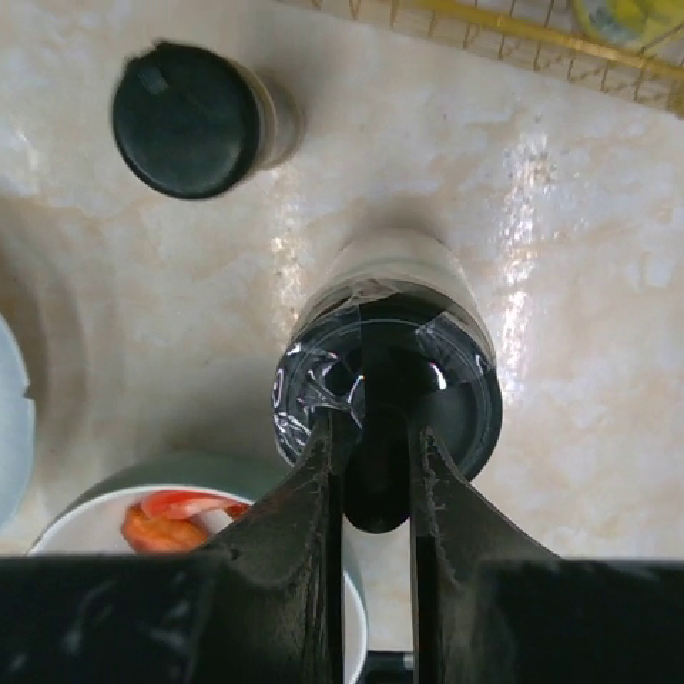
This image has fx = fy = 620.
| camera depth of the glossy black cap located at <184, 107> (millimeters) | 165 |
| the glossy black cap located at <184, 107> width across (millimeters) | 39 |
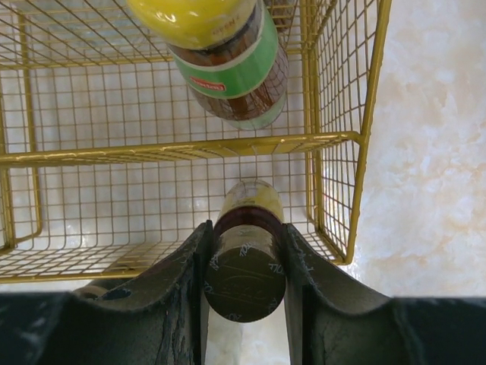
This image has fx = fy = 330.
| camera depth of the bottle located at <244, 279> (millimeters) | 110 |
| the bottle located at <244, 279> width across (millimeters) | 24 |
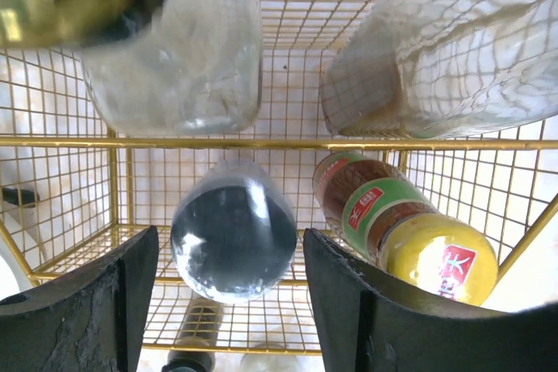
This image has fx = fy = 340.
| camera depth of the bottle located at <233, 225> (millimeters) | 135 |
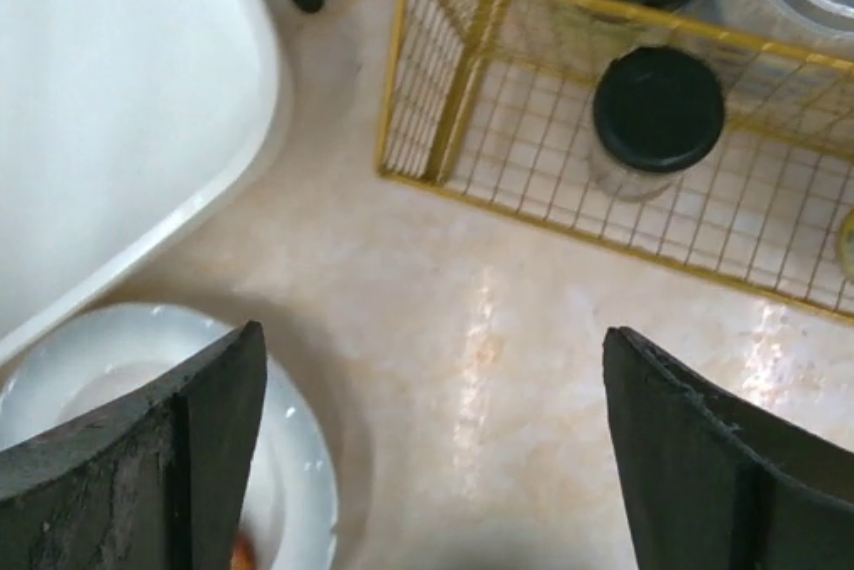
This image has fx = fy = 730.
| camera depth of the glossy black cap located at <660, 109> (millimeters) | 233 |
